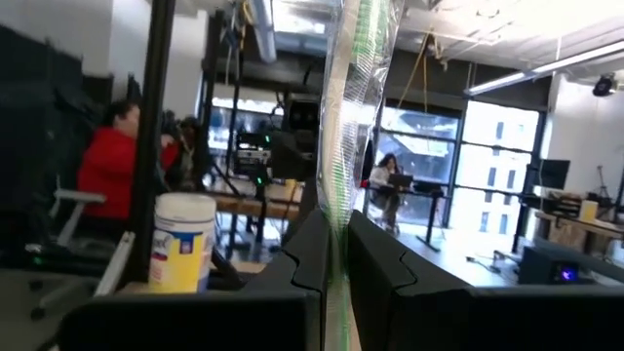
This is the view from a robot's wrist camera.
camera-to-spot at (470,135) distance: 462 cm
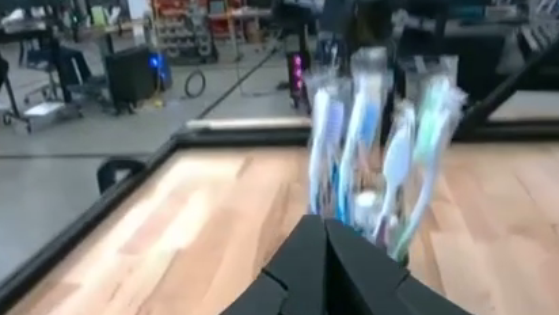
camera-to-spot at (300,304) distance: 6 cm
